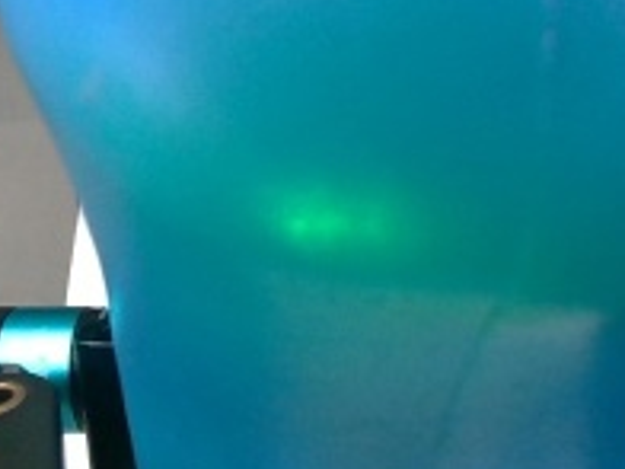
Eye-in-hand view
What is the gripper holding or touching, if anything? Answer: Can't tell from this view
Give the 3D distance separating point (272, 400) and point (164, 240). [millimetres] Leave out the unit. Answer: 16
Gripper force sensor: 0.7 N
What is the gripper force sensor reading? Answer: 0.7 N
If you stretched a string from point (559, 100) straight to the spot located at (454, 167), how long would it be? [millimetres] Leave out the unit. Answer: 7
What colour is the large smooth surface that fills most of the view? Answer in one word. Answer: Blue
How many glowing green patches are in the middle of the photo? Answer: There is one glowing green patch.
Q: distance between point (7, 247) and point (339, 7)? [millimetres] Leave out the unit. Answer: 1334
